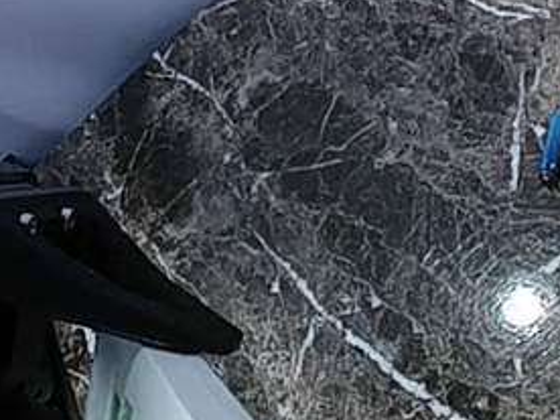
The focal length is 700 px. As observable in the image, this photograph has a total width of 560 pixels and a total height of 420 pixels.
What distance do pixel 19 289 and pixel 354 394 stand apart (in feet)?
0.811

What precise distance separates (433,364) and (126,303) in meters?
0.231

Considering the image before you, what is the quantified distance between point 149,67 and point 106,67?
0.063 meters

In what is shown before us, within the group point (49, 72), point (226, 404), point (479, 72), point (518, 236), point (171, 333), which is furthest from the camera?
point (49, 72)

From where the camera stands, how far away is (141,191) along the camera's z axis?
1.812ft

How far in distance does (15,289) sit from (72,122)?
559mm

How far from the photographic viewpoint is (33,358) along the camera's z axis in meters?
0.224

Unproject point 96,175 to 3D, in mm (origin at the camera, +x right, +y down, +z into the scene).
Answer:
(-162, -31, 598)

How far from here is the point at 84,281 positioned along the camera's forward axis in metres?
0.168

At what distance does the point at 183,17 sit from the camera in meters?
0.678

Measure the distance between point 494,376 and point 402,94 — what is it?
0.204 metres

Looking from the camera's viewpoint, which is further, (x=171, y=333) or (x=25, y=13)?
(x=25, y=13)

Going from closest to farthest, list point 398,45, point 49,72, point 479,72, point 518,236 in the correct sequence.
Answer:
point 518,236 < point 479,72 < point 398,45 < point 49,72

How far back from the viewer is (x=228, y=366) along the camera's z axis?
426mm

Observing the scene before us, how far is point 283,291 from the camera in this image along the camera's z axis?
1.418 feet

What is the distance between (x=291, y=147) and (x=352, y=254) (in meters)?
0.106

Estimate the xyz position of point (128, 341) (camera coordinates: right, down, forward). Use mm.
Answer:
(-40, 35, 178)

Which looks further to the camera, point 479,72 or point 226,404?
point 479,72

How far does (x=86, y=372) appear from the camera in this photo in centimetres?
48.8

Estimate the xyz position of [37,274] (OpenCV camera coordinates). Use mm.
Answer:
(-60, 16, 166)

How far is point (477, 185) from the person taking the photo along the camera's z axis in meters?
0.395

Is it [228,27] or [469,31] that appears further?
[228,27]

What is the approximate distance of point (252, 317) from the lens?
1.425 ft
